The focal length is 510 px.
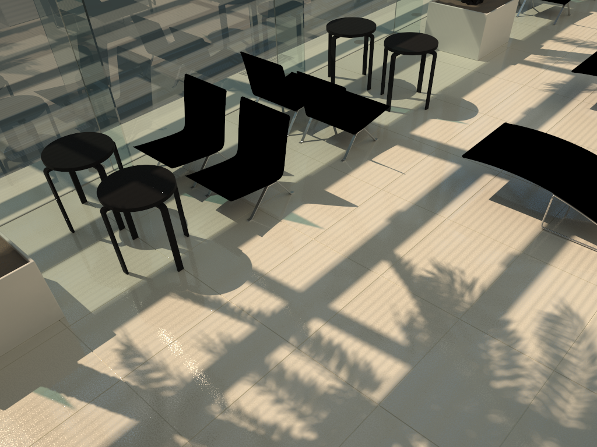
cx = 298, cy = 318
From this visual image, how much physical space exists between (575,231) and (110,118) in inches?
192

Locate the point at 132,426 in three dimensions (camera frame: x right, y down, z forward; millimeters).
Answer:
(-1209, 789, 3691)

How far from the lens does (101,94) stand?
517 centimetres

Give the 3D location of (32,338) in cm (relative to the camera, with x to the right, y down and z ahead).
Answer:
(-225, 17, 430)

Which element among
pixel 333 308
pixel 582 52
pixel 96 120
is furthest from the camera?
pixel 582 52

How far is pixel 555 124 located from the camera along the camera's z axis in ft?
21.2

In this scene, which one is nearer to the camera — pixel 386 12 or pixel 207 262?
pixel 207 262

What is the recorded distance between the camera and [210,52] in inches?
246

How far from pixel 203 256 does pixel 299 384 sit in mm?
1784

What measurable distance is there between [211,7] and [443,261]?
4100 millimetres

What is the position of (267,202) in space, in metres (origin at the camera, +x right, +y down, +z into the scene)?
(-0.34, -1.26, 5.52)

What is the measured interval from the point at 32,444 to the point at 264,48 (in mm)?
5762

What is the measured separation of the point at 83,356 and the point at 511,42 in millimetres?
8262

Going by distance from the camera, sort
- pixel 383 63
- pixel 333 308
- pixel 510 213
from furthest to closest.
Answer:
pixel 383 63 → pixel 510 213 → pixel 333 308

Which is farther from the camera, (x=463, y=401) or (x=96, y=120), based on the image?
(x=96, y=120)

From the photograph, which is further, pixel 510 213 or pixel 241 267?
pixel 510 213

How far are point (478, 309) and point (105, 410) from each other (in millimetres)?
3125

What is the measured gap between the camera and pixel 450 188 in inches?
219

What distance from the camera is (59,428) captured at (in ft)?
12.1

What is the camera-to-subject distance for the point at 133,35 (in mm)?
5438

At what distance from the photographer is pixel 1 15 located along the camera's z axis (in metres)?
4.48

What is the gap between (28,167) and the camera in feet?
17.4

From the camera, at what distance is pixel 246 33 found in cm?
651
